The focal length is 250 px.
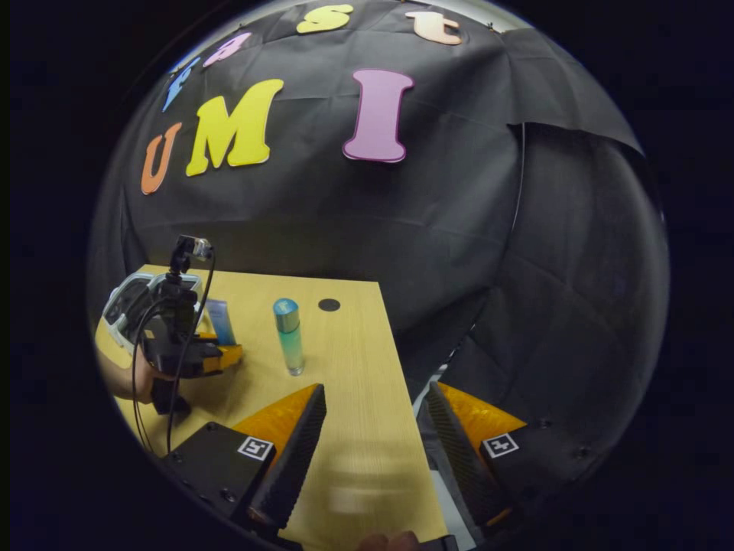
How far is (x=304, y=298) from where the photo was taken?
2.133 feet

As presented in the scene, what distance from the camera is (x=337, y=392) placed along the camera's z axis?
0.379 metres

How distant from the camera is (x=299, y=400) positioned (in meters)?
0.112

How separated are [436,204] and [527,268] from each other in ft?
1.213

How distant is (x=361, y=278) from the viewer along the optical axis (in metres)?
0.794

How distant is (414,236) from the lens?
74.7 cm

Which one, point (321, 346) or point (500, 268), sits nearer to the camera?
point (321, 346)

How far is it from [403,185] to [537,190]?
1.430 ft

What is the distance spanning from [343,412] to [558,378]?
624 mm

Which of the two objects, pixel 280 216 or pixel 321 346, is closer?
pixel 321 346

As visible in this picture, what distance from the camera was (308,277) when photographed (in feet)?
2.560

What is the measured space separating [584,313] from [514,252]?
0.341 meters

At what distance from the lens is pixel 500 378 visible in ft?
2.427

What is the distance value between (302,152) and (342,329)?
53.9 centimetres

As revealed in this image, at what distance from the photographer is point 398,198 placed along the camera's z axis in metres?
0.687

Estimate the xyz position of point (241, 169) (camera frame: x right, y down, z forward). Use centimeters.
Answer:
(-36.2, -36.0, 60.9)

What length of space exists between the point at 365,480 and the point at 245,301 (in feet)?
1.814

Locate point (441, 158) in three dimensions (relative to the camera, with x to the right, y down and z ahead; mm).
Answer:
(212, -393, 637)

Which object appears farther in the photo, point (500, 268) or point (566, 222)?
point (500, 268)

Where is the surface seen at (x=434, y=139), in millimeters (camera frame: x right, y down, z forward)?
(189, -449, 609)

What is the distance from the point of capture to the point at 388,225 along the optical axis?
722 millimetres
